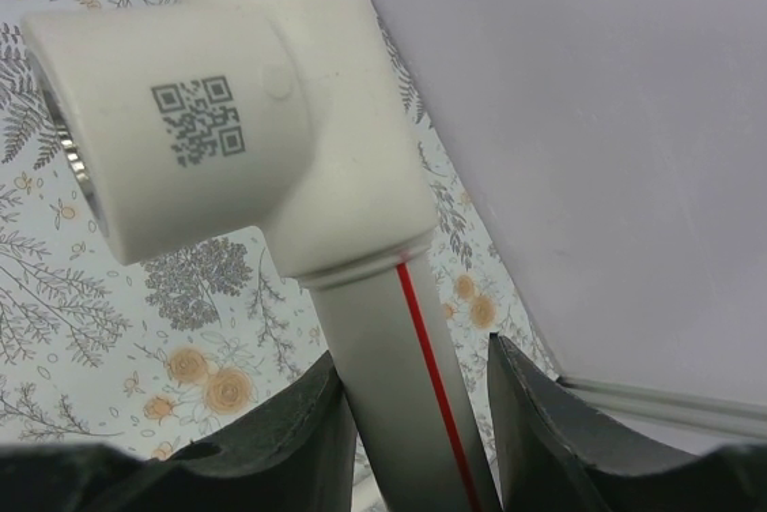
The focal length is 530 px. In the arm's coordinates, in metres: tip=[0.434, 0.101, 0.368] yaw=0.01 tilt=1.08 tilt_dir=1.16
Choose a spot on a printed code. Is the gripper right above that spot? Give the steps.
Printed code: pixel (191, 108)
Spot straight below the gripper: (157, 328)
Error right in the picture ≈ -0.073 m (measured in the arm's xy plane; from this camera angle, the point appears right of the landing spot)
Error up in the picture ≈ 0.039 m
Picture right, in the arm's axes = (cos(yaw), sin(yaw)) = (cos(0.01), sin(0.01)) = (1.000, 0.010)
Picture up, in the arm's axes = (-sin(yaw), cos(yaw)) = (-0.010, 1.000)
Move = error right * picture right + error up * picture up = -0.073 * (1.000, 0.010) + 0.039 * (-0.010, 1.000) = (-0.073, 0.038) m
Goal = tip + move = (0.434, 0.101) + (-0.073, 0.038) = (0.361, 0.139) m
Distance to move = sqrt((-0.073)^2 + 0.038^2) = 0.082 m
Lined up (within 0.02 m)? 0.082 >= 0.02, so no
